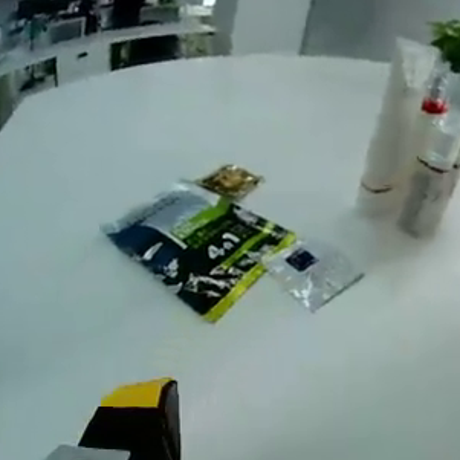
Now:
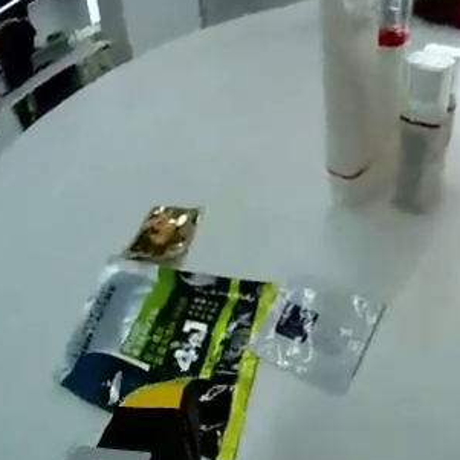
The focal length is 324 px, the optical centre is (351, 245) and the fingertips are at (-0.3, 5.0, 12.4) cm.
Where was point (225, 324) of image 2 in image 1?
[252, 245]
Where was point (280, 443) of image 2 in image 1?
[258, 325]
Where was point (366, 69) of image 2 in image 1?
[406, 122]
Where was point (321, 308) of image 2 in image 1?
[320, 258]
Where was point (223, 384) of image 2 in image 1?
[234, 275]
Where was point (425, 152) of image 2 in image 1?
[428, 189]
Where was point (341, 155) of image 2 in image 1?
[372, 173]
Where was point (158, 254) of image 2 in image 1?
[222, 190]
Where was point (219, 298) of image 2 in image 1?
[255, 229]
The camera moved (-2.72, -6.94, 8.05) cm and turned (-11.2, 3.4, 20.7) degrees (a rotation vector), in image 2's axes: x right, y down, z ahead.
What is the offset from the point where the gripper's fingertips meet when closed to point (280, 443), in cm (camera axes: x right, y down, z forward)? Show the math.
Same point in image 1: (258, 325)
Lens distortion: too large to triangulate
Depth ≈ 14.6 cm
Right of the camera ≈ -3.8 cm
Down from the camera ≈ 10.6 cm
From the fingertips = (right, down, depth) - fingertips = (-3.8, 10.6, 14.6) - (-0.3, 5.0, 12.4) = (-3.5, 5.6, 2.2) cm
If I closed now, would that point be between the fingertips? no
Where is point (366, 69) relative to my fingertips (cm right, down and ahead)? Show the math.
Same point in image 1: (406, 122)
Lens distortion: significant, but it mostly cancels in the depth
Corrected for the turn = (406, 122) rotated by (11.2, -3.4, -20.7) degrees = (328, 35)
Parallax in x = 328 - 366 = -38 px
Pixels from centre = 328 - 351 = -23 px
Depth = (focal length * move right - pixels from centre * move ahead) / parallax = (324 * (-2.72) - (-23) * 8.05) / (-38) = (-881.28 - (-185.15)) / (-38) = -696.13 / (-38) = 18.3 cm
Right of the camera ≈ 0.9 cm
Down from the camera ≈ -11.1 cm
From the fingertips = (right, down, depth) - fingertips = (0.9, -11.1, 18.3) - (-0.3, 5.0, 12.4) = (1.2, -16.1, 5.9) cm
If I closed now, would that point be between the fingertips? no
